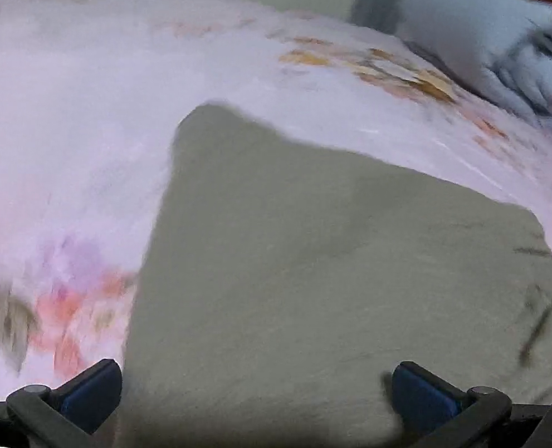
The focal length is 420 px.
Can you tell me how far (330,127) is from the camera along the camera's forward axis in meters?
0.533

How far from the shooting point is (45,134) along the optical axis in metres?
0.364

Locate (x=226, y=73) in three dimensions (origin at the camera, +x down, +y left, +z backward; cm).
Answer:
(-23.0, 7.2, -59.7)

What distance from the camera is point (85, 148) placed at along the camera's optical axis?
35.9 cm

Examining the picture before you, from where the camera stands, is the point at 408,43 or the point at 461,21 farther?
the point at 408,43

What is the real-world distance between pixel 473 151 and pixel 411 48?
772 mm

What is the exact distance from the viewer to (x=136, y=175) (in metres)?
0.345

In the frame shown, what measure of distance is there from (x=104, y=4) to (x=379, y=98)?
714mm

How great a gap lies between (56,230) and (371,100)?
0.564 metres

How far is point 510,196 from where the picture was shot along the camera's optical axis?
1.776 feet

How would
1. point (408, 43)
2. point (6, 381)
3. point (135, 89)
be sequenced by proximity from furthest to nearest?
point (408, 43)
point (135, 89)
point (6, 381)

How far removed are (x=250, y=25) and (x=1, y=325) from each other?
91.0 cm

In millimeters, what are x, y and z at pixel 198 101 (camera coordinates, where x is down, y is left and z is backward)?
(-155, 95, -494)

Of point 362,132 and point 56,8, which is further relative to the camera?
point 56,8

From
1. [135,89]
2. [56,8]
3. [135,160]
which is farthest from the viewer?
[56,8]

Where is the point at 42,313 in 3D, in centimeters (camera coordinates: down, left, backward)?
(4.9, 13.4, -20.6)

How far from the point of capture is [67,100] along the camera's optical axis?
0.430 meters

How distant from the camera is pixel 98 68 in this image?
1.707 ft

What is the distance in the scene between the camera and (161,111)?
454 millimetres

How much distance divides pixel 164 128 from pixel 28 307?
268mm

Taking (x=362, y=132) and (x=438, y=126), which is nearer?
(x=362, y=132)

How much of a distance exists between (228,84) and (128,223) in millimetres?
342

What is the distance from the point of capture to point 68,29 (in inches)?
25.93
